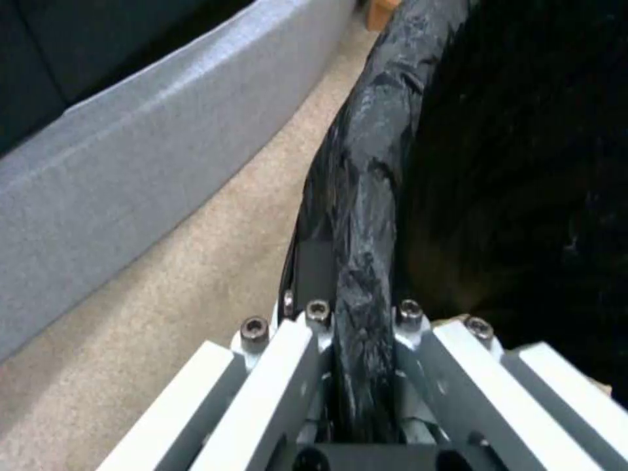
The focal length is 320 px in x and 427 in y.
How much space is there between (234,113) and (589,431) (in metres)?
0.491

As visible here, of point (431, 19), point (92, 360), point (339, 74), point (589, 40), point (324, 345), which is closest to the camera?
point (324, 345)

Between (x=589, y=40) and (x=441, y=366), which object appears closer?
(x=441, y=366)

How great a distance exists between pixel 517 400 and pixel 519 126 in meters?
0.167

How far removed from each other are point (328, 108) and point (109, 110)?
16.29 inches

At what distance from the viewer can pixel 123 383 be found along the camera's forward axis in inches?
15.54

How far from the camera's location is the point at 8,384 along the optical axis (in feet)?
1.248

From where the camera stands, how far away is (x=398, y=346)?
9.1 centimetres

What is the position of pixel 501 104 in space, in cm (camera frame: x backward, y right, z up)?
(-18.2, 10.7, 5.5)

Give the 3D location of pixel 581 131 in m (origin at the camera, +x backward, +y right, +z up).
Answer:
(-0.179, 0.150, 0.043)

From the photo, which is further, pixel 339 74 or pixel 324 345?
pixel 339 74

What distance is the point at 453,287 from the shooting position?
24.3 cm

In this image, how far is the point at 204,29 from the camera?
42.5 centimetres

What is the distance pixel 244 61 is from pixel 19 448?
44.6 centimetres

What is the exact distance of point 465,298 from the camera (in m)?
0.247

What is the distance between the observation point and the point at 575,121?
178 millimetres

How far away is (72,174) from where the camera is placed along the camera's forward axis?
0.341 m

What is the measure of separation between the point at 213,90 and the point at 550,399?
448 mm

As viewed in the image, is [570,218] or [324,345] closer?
[324,345]

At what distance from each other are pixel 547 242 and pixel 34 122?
45.7cm

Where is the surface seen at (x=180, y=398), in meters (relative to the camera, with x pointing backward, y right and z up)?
(-0.069, -0.029, -0.027)

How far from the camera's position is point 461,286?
24.4cm

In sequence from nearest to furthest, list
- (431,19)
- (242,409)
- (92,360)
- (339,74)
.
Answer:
(242,409)
(431,19)
(92,360)
(339,74)
